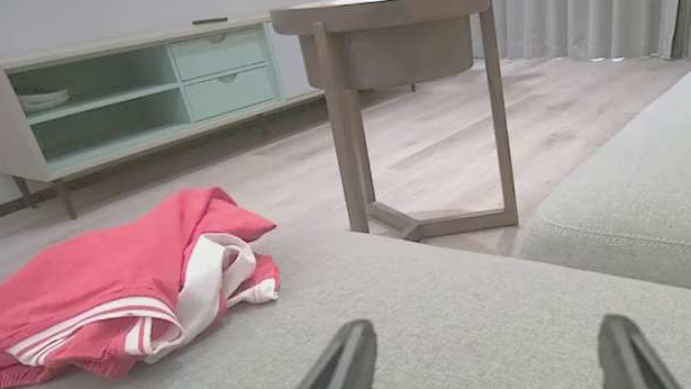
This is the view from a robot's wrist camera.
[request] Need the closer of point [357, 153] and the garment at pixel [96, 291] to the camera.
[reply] The garment at pixel [96, 291]
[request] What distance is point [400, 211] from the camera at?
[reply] 1.527 m
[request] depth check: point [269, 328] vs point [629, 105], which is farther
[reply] Point [629, 105]
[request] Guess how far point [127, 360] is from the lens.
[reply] 0.405 m
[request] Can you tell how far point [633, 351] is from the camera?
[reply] 0.084 m
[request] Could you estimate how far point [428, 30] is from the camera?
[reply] 1.127 m
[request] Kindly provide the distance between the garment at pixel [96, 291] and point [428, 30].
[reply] 0.860 m
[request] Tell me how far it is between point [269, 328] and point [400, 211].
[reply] 1.115 m
